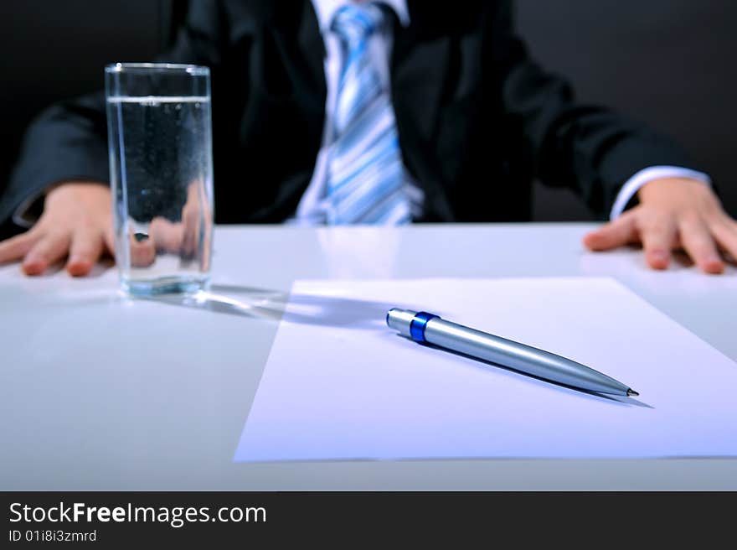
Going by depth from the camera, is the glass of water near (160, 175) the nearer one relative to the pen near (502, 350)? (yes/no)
no
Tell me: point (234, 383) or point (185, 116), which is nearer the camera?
point (234, 383)
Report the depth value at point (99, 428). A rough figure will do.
20 in
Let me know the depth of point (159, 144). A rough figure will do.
26 in
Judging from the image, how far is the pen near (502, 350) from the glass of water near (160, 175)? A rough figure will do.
9 in
